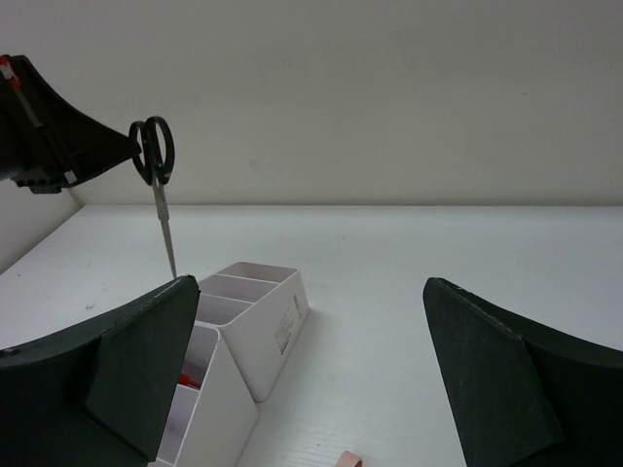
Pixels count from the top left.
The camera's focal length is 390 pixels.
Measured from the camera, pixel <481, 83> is 50.2 cm away.
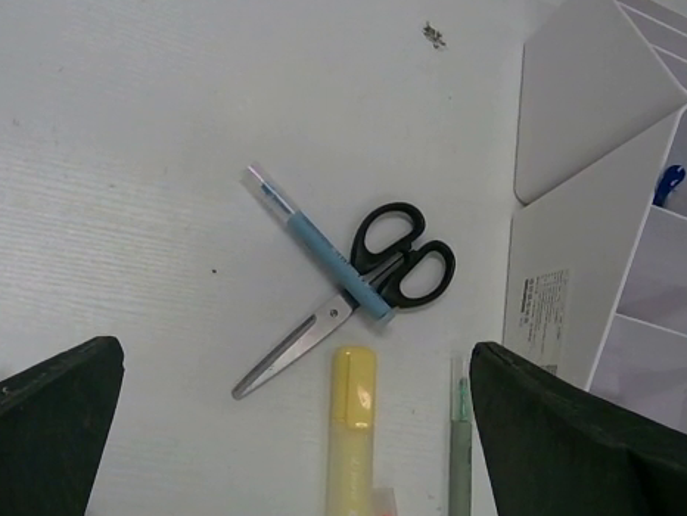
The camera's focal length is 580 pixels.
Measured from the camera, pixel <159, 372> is 28.4 cm away.
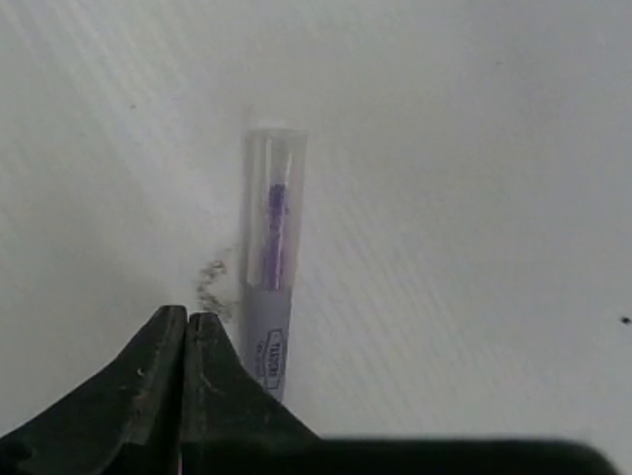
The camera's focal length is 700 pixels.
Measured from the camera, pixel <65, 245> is 16.4 cm away.
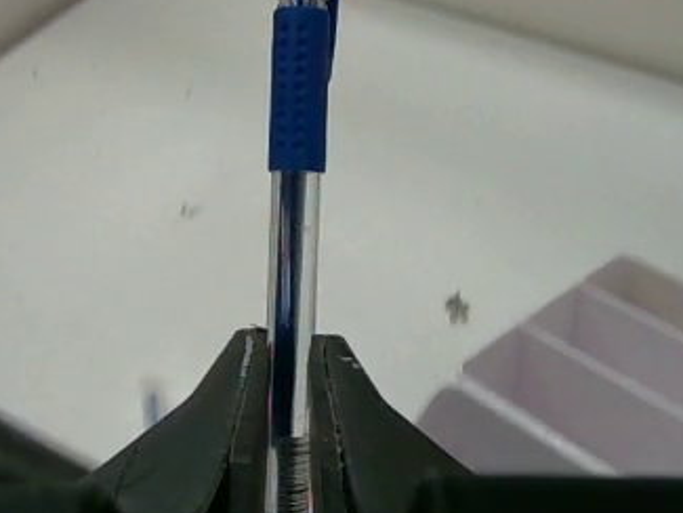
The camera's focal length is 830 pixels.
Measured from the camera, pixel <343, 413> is 10.3 cm away.
